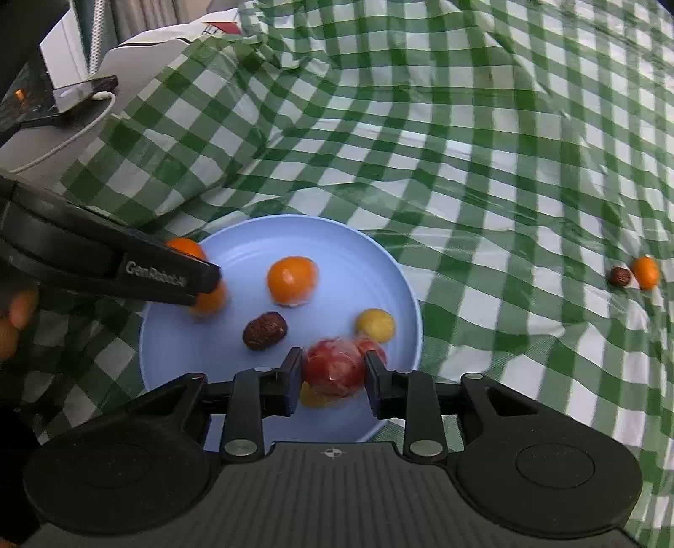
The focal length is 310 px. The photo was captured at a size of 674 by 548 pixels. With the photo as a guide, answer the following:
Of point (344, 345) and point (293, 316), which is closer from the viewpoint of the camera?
point (344, 345)

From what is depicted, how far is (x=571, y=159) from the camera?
26.8 centimetres

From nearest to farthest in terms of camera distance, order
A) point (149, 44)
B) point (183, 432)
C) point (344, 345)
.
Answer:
point (183, 432)
point (344, 345)
point (149, 44)

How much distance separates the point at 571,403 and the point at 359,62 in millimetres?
495

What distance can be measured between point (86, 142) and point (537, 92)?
47.7 cm

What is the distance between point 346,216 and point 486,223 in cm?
13.8

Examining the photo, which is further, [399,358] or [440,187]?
[440,187]

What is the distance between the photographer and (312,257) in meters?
0.253

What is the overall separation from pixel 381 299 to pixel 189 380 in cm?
16.0

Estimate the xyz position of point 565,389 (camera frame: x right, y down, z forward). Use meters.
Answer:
(0.172, 0.080, 0.180)

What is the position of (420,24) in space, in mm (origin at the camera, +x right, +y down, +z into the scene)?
(120, -362, 321)

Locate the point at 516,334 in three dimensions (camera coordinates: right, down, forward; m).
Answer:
(0.139, 0.040, 0.212)

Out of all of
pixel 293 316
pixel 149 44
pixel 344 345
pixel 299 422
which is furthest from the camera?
pixel 149 44

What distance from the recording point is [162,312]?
8.48 inches

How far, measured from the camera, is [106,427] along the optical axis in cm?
5.4

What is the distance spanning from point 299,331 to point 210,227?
13.3cm

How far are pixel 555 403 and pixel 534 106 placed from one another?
12.72 inches

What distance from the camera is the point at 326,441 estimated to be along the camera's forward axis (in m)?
0.168

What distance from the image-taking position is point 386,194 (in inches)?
11.89

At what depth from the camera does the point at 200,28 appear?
11.96 inches

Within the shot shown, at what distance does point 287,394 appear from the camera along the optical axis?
0.095m

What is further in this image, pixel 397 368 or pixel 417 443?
pixel 397 368

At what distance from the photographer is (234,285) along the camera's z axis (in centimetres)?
24.2
